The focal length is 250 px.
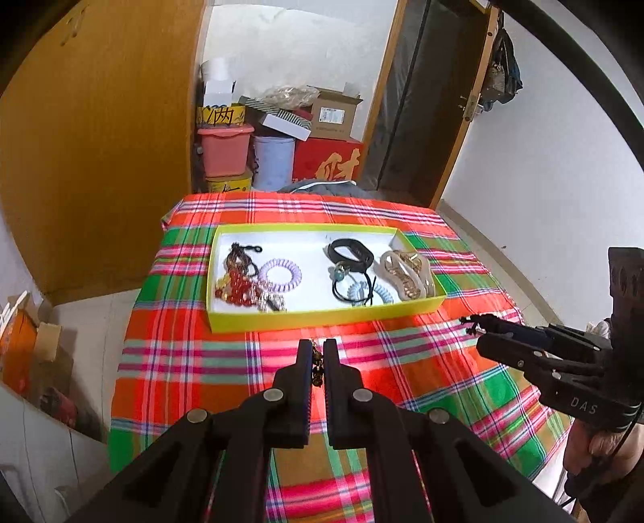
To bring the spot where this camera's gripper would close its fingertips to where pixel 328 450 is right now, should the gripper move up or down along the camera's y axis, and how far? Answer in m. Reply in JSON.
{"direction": "down", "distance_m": 0.105}

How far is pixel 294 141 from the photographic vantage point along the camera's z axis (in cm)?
96.6

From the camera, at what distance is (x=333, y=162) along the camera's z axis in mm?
1193

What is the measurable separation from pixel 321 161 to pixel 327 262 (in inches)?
39.50

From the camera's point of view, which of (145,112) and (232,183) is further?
(232,183)

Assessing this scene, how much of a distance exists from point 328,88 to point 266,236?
1.11 m

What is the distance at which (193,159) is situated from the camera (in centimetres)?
69.0

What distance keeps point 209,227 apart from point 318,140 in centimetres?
93.9

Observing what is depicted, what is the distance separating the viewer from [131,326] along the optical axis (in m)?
0.21

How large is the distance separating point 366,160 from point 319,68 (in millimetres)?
953

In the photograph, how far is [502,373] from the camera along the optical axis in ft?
0.81

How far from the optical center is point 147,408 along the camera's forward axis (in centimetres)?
15.6

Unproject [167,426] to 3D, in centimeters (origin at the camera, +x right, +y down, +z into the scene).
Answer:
(-12.6, 12.2, 15.1)

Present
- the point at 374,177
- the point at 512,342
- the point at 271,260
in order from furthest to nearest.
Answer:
the point at 374,177 → the point at 271,260 → the point at 512,342

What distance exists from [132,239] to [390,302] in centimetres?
82.8

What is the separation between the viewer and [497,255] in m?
1.55

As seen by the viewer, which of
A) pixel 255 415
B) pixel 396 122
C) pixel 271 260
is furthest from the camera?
pixel 396 122

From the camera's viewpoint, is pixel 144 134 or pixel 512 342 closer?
pixel 512 342

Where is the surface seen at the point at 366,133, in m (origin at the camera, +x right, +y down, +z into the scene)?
(0.286, -0.891, 1.282)

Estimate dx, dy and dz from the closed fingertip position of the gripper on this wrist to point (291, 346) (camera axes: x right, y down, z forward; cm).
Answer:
(-2.7, 3.0, 10.7)

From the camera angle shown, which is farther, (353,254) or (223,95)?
(223,95)

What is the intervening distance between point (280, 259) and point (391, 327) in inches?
6.42

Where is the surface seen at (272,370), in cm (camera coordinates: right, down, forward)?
(-4.3, 8.3, 21.5)

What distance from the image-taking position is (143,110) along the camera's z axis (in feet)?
1.35

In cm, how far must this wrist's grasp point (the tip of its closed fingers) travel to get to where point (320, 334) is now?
12.6

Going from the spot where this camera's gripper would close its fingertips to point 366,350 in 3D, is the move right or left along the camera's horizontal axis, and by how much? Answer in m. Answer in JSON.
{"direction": "right", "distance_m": 0.050}

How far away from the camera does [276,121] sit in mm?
850
